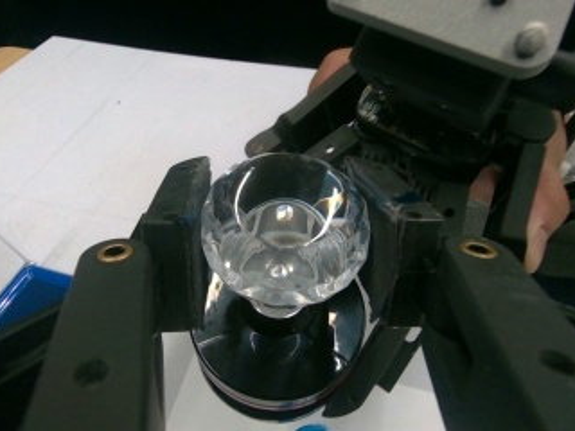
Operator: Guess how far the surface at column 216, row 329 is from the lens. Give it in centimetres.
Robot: 11.1 centimeters.
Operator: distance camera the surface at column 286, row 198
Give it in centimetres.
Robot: 9.6 centimeters.
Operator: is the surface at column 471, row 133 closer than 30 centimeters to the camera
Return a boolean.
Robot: True
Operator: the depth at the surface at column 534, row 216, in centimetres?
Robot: 13.4 centimeters.
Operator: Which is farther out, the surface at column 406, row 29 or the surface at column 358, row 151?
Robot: The surface at column 358, row 151.
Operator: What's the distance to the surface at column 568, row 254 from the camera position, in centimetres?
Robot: 118.6 centimeters.
